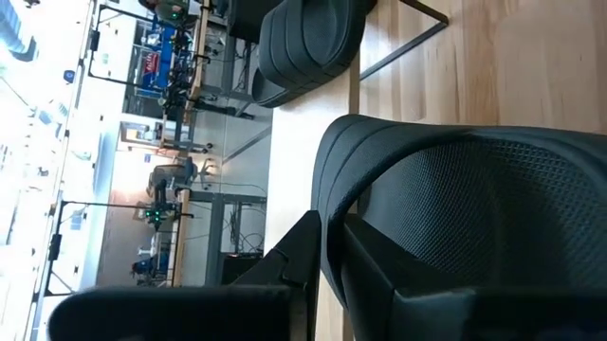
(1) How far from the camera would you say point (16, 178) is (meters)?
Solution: Roughly 3.275m.
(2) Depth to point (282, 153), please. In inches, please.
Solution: 16.7in.
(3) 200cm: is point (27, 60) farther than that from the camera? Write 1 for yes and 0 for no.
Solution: 1
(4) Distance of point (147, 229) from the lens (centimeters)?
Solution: 364.0cm from the camera.
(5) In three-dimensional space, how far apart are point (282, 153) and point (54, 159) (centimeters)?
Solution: 414.6cm or so.
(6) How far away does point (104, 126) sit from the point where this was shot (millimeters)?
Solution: I'd estimate 3625mm.
